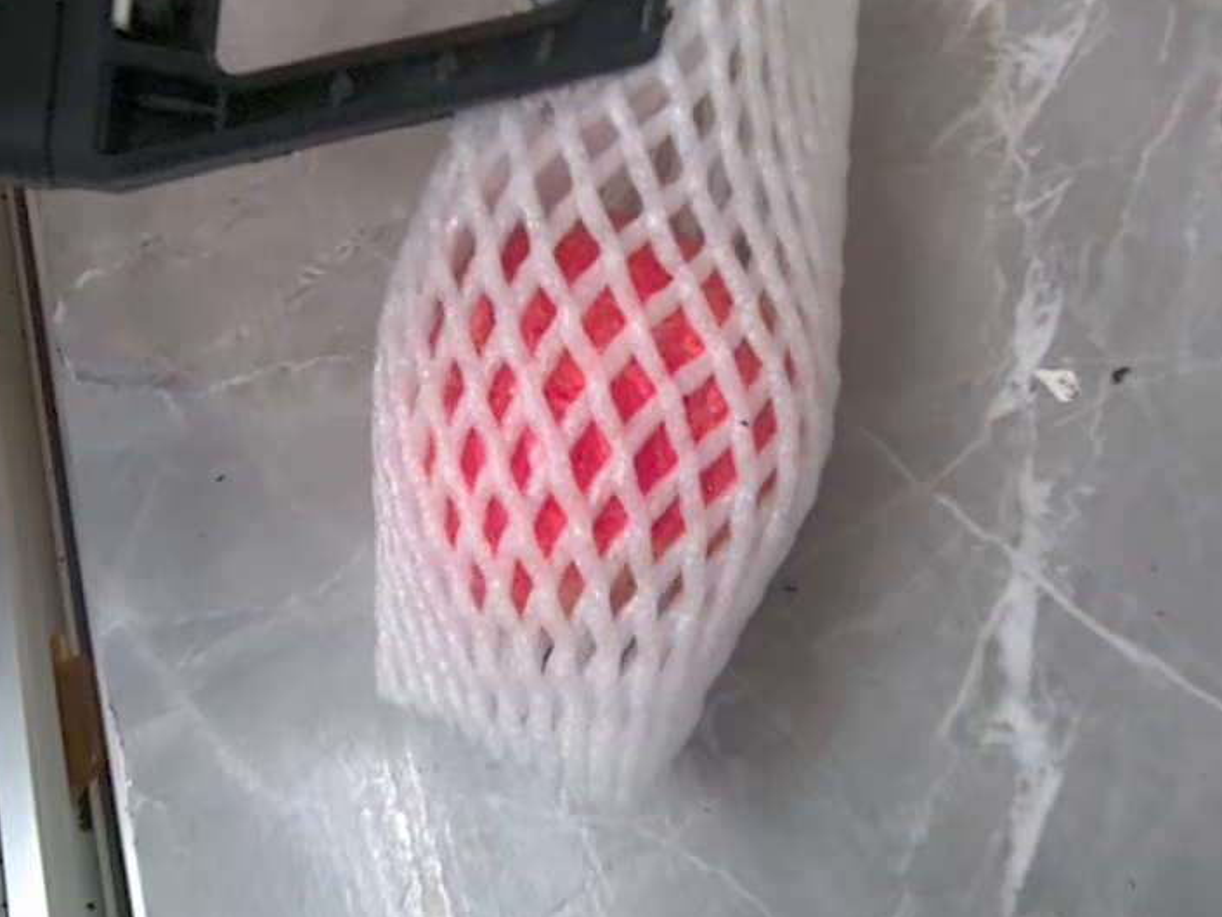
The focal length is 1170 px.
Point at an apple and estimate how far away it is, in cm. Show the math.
Position in the image: (597, 383)
Endpoints: (414, 225), (837, 391)
Span in pixels = sqrt((837 - 414)^2 + (391 - 225)^2) = 454 px
Physical span ≈ 6.9 cm
Distance = focal length * physical span / span in pixels = 1170 * 6.9 / 454 = 17.8 cm
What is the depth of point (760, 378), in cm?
16.9
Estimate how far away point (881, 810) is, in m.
0.194
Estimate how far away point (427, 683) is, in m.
0.185
